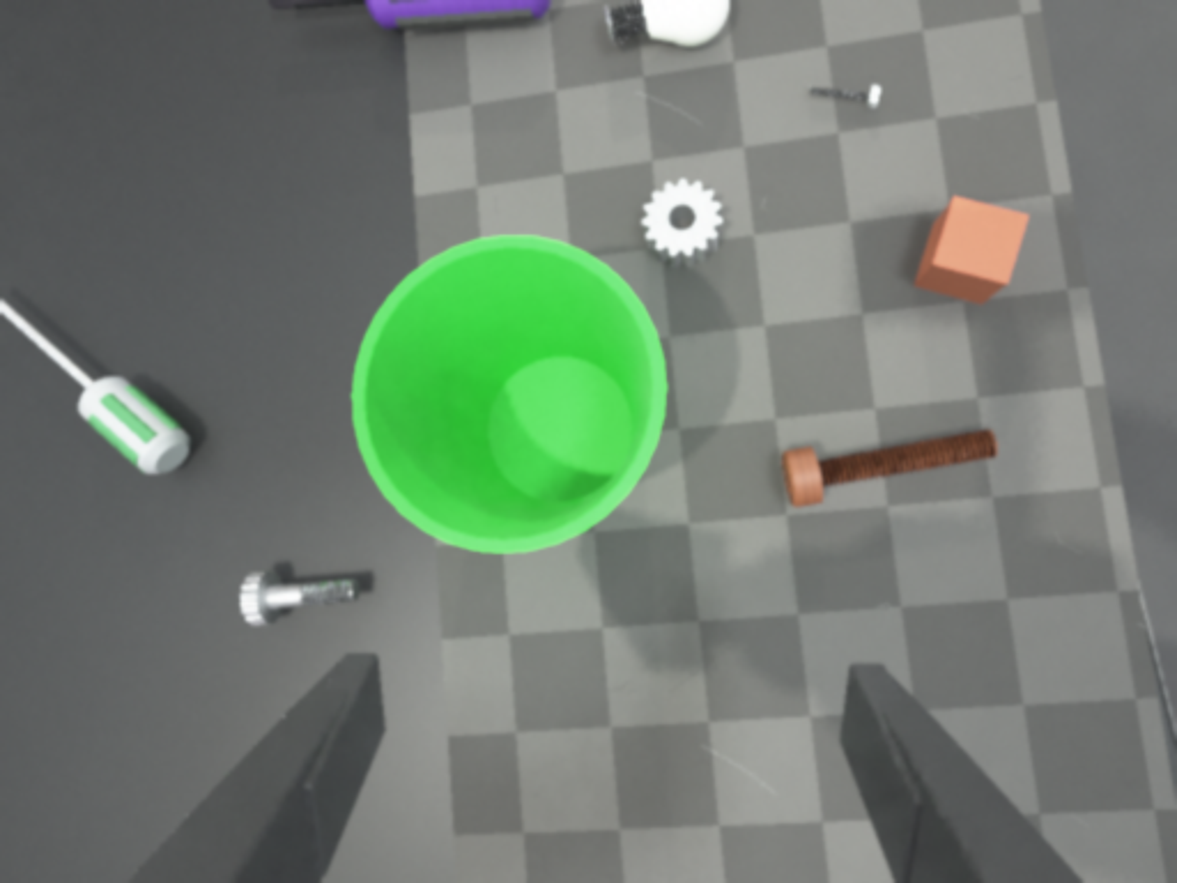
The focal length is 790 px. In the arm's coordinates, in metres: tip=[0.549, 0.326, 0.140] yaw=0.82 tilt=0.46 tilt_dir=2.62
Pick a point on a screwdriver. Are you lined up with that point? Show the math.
Screwdriver: at (120, 412)
Where the gripper would land: (649, 628)
Offset right in the image ≈ -0.191 m
Offset up in the image ≈ 0.074 m
Image right, in the arm's axes = (cos(yaw), sin(yaw)) = (cos(0.82), sin(0.82)) = (0.682, 0.731)
Image up, in the arm's axes = (-sin(yaw), cos(yaw)) = (-0.731, 0.682)
Move = offset right × image right + offset up × image up = -0.191 × (0.682, 0.731) + 0.074 × (-0.731, 0.682) = (-0.184, -0.089) m
Target = tip + move = (0.549, 0.326) + (-0.184, -0.089) = (0.365, 0.237) m
Distance to move = √((-0.184)² + (-0.089)²) = 0.204 m
Lined up (within 0.02 m)? 0.204 ≥ 0.02, so no
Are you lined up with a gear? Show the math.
Gear: at (679, 210)
Where the gripper would land: (649, 628)
Offset right in the image ≈ 0.011 m
Offset up in the image ≈ 0.145 m
Image right, in the arm's axes = (cos(yaw), sin(yaw)) = (cos(0.82), sin(0.82)) = (0.682, 0.731)
Image up, in the arm's axes = (-sin(yaw), cos(yaw)) = (-0.731, 0.682)
Move = offset right × image right + offset up × image up = 0.011 × (0.682, 0.731) + 0.145 × (-0.731, 0.682) = (-0.098, 0.107) m
Target = tip + move = (0.549, 0.326) + (-0.098, 0.107) = (0.451, 0.433) m
Distance to move = √((-0.098)² + 0.107²) = 0.145 m
Lined up (within 0.02 m)? 0.145 ≥ 0.02, so no
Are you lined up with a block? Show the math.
Block: at (971, 251)
Where the gripper would land: (649, 628)
Offset right in the image ≈ 0.102 m
Offset up in the image ≈ 0.121 m
Image right, in the arm's axes = (cos(yaw), sin(yaw)) = (cos(0.82), sin(0.82)) = (0.682, 0.731)
Image up, in the arm's axes = (-sin(yaw), cos(yaw)) = (-0.731, 0.682)
Move = offset right × image right + offset up × image up = 0.102 × (0.682, 0.731) + 0.121 × (-0.731, 0.682) = (-0.019, 0.157) m
Target = tip + move = (0.549, 0.326) + (-0.019, 0.157) = (0.530, 0.483) m
Distance to move = √((-0.019)² + 0.157²) = 0.158 m
Lined up (within 0.02 m)? 0.158 ≥ 0.02, so no
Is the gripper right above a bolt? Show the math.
Bolt: at (879, 463)
Where the gripper would land: (649, 628)
Offset right in the image ≈ 0.074 m
Offset up in the image ≈ 0.055 m
Image right, in the arm's axes = (cos(yaw), sin(yaw)) = (cos(0.82), sin(0.82)) = (0.682, 0.731)
Image up, in the arm's axes = (-sin(yaw), cos(yaw)) = (-0.731, 0.682)
Move = offset right × image right + offset up × image up = 0.074 × (0.682, 0.731) + 0.055 × (-0.731, 0.682) = (0.010, 0.092) m
Target = tip + move = (0.549, 0.326) + (0.010, 0.092) = (0.559, 0.418) m
Distance to move = √(0.010² + 0.092²) = 0.093 m
Lined up (within 0.02 m)? 0.093 ≥ 0.02, so no
